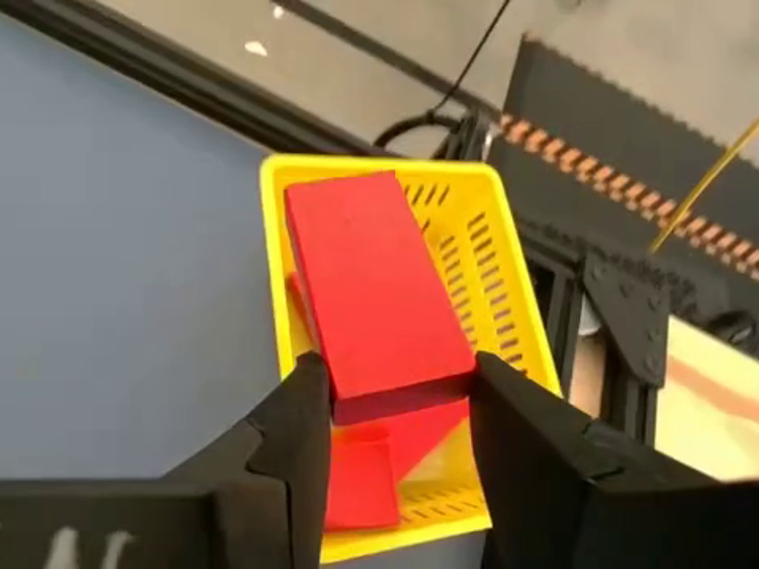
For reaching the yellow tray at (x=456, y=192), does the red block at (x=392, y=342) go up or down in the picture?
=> Up
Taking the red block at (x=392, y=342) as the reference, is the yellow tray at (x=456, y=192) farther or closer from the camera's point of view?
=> Farther
